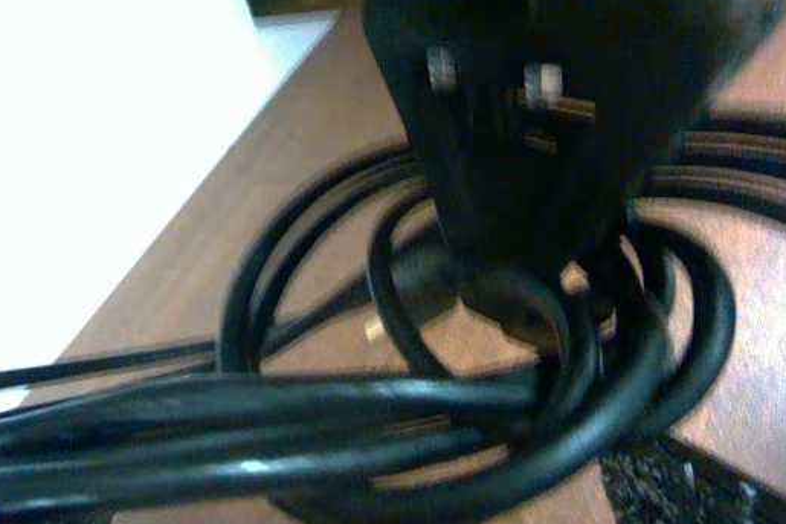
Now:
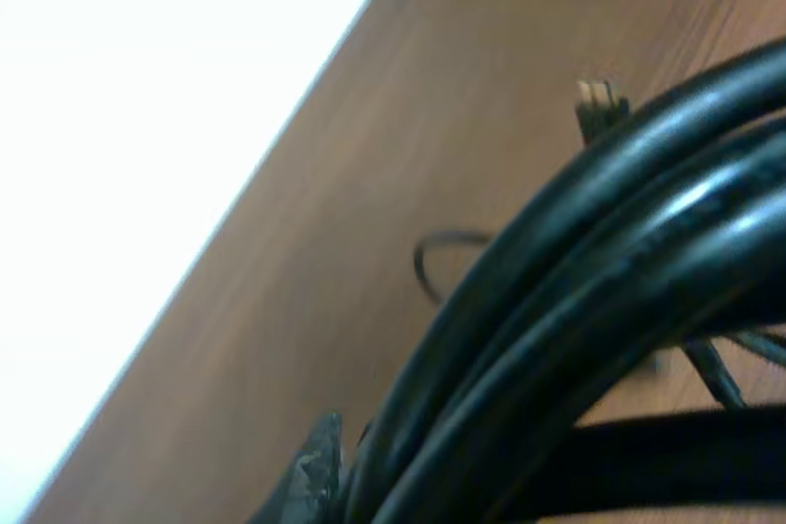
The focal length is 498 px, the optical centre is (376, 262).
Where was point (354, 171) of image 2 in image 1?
[176, 337]
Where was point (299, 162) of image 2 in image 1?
[130, 320]
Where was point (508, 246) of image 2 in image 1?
on the gripper
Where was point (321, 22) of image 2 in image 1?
[170, 181]
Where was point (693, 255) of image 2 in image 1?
moved
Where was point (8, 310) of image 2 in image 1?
out of view
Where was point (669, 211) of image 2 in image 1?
moved
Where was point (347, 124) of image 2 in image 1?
[179, 285]
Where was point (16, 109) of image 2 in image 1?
out of view
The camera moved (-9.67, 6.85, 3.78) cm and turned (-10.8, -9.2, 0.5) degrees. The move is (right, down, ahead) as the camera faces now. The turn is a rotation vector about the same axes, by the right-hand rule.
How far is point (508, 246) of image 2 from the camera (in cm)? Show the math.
Same point in image 1: it moves with the camera, so can't triangulate
Estimated depth ~ 6.0 cm
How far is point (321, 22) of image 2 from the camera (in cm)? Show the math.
Same point in image 1: (170, 181)
Lens distortion: small
Corrected for the turn = (170, 181) rotated by (10.8, 9.2, -0.5) degrees = (250, 89)
Shift in x = 250 - 321 = -71 px
Pixels from centre = 250 - 376 = -126 px
Depth = (focal length * move right - pixels from centre * move ahead) / shift = (498 * (-9.67) - (-126) * 3.78) / (-71) = (-4815.66 - (-476.28)) / (-71) = -4339.38 / (-71) = 61.1 cm
